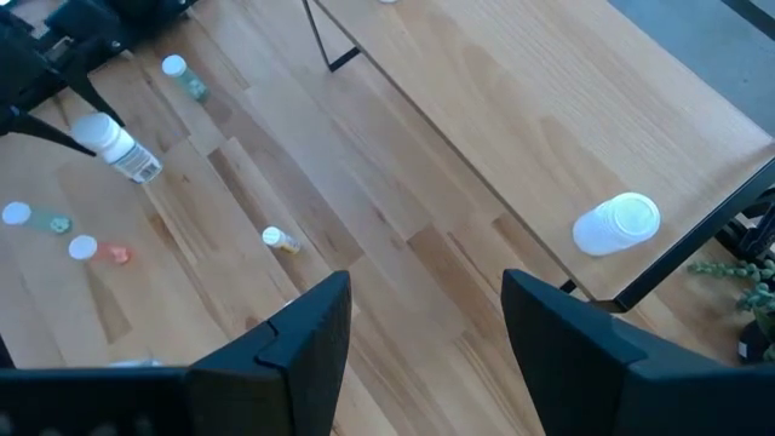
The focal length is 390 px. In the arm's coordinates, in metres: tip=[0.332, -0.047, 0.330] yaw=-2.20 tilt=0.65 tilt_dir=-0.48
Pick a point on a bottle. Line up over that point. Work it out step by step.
Bottle: at (98, 132)
Spot straight below the gripper: (439, 320)
Gap right in the picture ≈ -0.335 m
Gap up in the picture ≈ 0.176 m
Picture right, in the arm's axes = (cos(yaw), sin(yaw)) = (cos(-2.20), sin(-2.20)) = (-0.589, -0.808)
Picture up, in the arm's axes = (-sin(yaw), cos(yaw)) = (0.808, -0.589)
Move = gap right · picture right + gap up · picture up = -0.335 · (-0.589, -0.808) + 0.176 · (0.808, -0.589) = (0.340, 0.167) m
Goal = tip + move = (0.332, -0.047) + (0.340, 0.167) = (0.672, 0.120) m
Length of the move = √(0.340² + 0.167²) = 0.379 m
Lined up before moving (within 0.02 m)? 0.379 ≥ 0.02, so no
